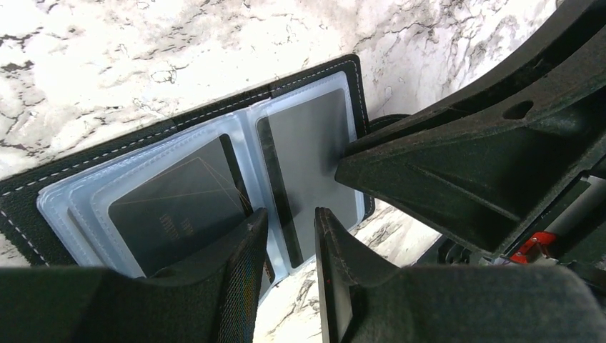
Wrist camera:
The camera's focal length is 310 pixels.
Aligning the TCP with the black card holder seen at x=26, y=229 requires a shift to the left.
